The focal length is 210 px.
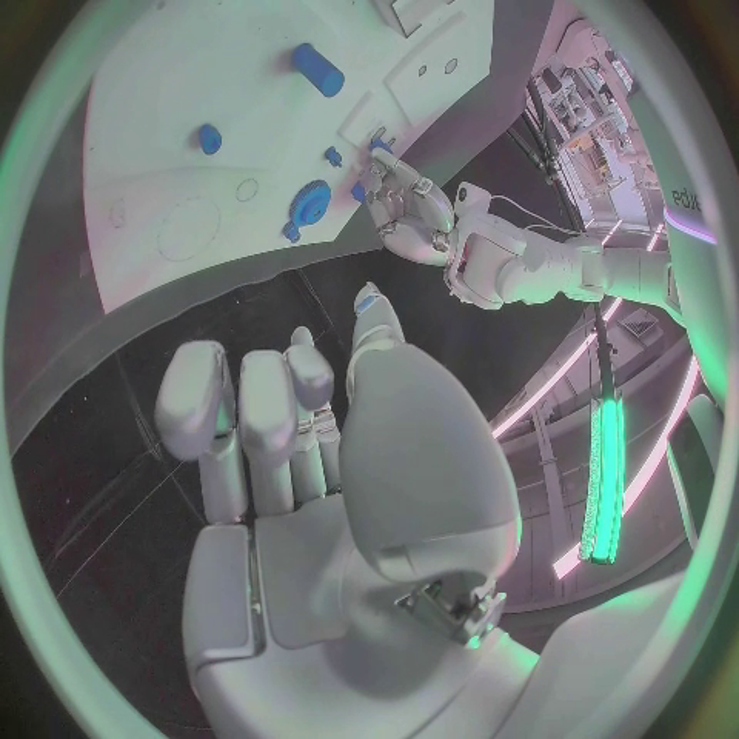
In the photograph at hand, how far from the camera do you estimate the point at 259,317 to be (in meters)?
0.731

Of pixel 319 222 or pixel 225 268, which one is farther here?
pixel 319 222

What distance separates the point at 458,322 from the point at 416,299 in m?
0.246

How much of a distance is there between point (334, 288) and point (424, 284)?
1.371 ft

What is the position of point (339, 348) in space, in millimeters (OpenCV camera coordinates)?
(-113, -79, 989)

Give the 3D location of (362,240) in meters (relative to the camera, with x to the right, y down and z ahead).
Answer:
(-0.001, -0.291, 0.543)

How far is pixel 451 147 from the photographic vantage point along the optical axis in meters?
0.342

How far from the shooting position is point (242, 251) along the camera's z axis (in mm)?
222

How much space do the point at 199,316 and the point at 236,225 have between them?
1.859 ft

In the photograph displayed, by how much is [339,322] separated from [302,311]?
0.594 ft

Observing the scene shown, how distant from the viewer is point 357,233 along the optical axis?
0.469m

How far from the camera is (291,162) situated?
0.163 meters

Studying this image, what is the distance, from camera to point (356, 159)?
0.225 metres

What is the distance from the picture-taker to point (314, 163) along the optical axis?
0.616 feet

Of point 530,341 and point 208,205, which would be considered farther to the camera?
point 530,341

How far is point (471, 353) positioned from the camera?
104.4 cm

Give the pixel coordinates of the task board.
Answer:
(171,140)

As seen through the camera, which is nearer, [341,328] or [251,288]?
[251,288]
